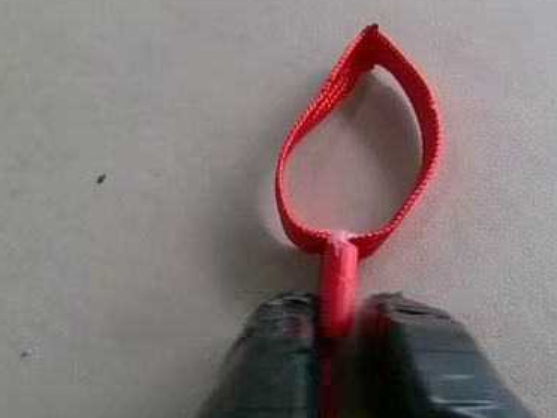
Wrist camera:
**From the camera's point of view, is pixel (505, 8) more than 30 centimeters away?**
No

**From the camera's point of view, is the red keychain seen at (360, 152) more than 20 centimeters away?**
No

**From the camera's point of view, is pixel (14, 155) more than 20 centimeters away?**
No

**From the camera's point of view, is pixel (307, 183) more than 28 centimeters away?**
No

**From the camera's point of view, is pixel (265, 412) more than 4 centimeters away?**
Yes

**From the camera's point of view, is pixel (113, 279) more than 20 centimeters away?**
No

